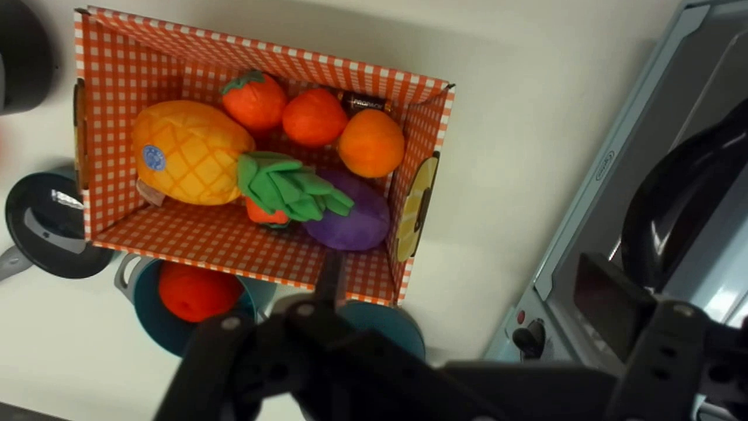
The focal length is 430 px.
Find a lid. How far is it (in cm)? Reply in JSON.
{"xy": [59, 234], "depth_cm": 41.5}
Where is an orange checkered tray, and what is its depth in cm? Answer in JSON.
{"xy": [263, 51], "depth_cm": 29.7}
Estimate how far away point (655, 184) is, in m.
0.241
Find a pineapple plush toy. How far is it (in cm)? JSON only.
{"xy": [190, 153], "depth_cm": 32.4}
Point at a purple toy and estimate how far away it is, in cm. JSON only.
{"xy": [356, 224], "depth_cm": 35.6}
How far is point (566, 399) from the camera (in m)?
0.086
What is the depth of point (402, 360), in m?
0.089
